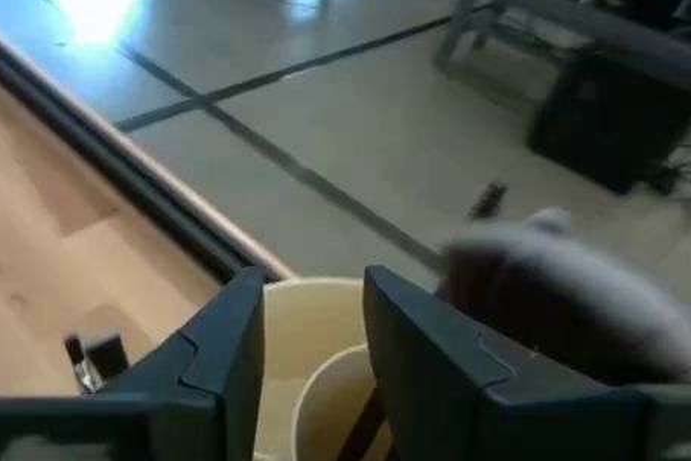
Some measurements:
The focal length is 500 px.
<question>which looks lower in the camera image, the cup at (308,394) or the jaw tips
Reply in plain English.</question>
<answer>In the camera image, the cup at (308,394) appears lower than the jaw tips.</answer>
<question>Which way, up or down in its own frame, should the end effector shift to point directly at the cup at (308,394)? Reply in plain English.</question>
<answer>Move the gripper down.</answer>
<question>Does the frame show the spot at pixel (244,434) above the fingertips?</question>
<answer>No.</answer>
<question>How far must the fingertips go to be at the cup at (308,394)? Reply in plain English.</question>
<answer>Around 1.4 inches, I'd say.</answer>
